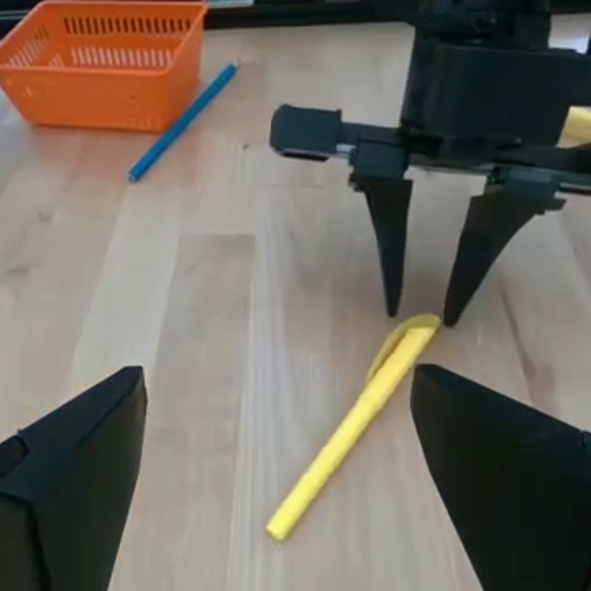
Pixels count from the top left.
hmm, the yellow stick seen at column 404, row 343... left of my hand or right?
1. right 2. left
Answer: 1. right
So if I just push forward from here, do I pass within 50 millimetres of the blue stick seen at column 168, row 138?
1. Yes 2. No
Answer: 2. No
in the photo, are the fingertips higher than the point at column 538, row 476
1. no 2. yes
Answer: 2. yes
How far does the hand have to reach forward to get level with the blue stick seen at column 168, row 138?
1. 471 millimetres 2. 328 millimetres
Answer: 2. 328 millimetres
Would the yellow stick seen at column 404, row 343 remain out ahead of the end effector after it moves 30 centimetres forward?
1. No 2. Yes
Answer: 1. No
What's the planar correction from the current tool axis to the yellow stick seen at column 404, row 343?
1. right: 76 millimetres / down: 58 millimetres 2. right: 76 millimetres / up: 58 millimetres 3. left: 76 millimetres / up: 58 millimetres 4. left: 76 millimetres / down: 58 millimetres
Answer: 1. right: 76 millimetres / down: 58 millimetres
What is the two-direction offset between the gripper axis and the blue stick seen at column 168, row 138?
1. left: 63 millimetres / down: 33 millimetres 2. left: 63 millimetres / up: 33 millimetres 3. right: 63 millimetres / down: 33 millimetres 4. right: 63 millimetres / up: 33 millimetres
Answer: 2. left: 63 millimetres / up: 33 millimetres
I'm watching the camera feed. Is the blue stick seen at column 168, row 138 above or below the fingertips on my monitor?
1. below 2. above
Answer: 2. above
